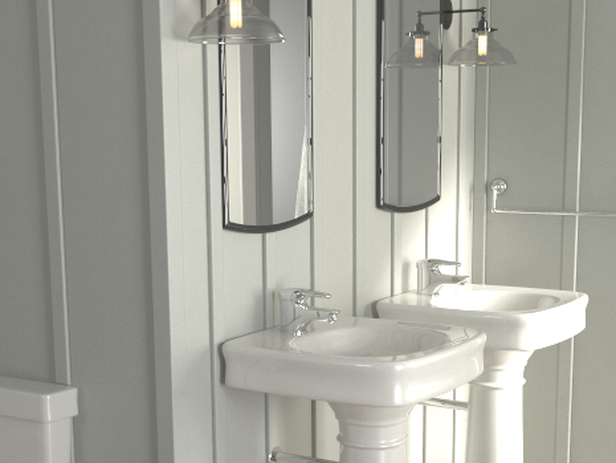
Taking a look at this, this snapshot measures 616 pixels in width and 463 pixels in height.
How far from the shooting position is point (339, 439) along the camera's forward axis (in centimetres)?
302

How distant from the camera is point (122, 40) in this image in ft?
9.32

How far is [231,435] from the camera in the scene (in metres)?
3.07

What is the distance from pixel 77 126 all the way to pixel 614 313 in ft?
6.72

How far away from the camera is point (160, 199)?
2.81 metres

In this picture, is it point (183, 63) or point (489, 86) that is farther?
point (489, 86)

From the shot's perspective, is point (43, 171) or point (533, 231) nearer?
point (43, 171)

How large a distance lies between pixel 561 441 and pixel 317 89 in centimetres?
168

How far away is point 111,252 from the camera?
2918 millimetres

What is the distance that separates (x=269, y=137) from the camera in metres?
3.14

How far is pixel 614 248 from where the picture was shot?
13.2 ft

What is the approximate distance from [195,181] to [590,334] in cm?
181

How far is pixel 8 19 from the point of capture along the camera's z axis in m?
3.03

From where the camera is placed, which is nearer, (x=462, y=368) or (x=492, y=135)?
(x=462, y=368)

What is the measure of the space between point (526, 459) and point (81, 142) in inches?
85.8

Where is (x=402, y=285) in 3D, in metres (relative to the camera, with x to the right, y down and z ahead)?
(0.31, 0.18, 3.85)

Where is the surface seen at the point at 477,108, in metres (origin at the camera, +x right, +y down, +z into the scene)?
(0.61, -0.44, 4.26)

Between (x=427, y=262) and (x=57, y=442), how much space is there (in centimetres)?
140

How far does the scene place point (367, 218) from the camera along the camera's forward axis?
3638mm

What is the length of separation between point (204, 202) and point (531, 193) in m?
1.63

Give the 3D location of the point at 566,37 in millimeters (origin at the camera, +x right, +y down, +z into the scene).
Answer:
(883, -655, 4082)
